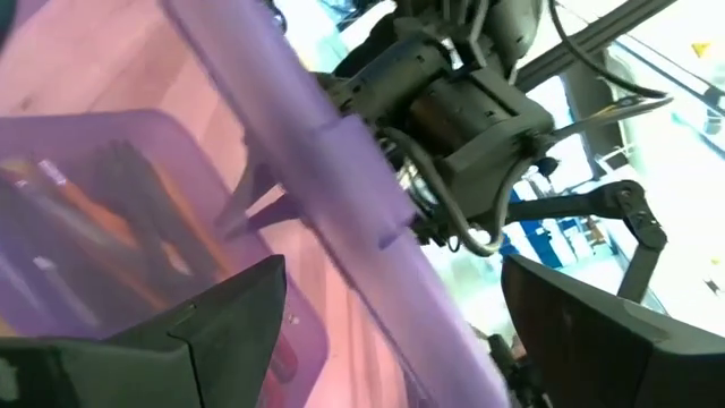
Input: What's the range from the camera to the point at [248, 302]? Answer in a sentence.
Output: Measured from the camera, the point at [248, 302] is 7.9 centimetres away.
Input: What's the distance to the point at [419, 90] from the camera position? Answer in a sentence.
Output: Relative to the camera, the point at [419, 90] sits at a depth of 24.0 centimetres.
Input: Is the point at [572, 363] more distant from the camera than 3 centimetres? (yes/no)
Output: Yes
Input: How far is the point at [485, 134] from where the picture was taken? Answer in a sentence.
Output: From the viewpoint of this photo, the point at [485, 134] is 20.6 centimetres away.
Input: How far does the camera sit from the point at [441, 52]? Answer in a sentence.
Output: The point at [441, 52] sits 24.7 centimetres from the camera.
